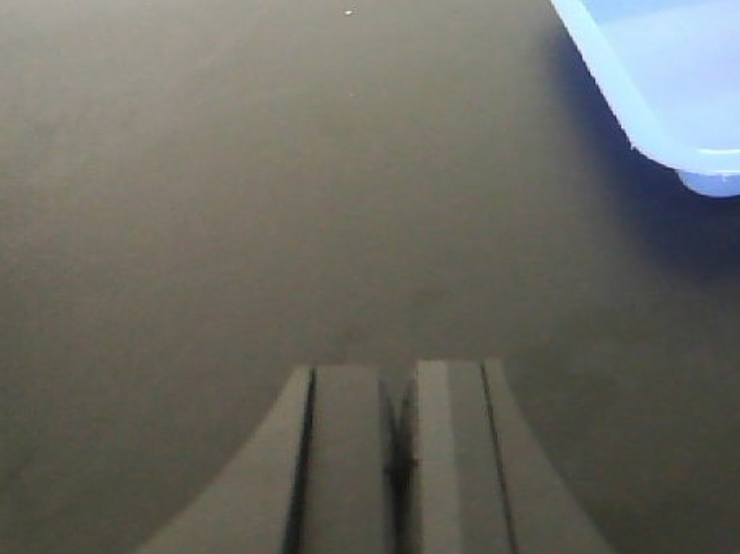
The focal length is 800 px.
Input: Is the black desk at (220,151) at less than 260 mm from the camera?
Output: no
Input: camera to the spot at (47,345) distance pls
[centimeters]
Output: 33.5 cm
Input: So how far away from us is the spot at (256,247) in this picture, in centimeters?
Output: 35.4 cm
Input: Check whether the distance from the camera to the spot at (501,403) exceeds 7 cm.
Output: yes
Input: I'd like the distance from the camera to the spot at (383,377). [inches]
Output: 11.0 in
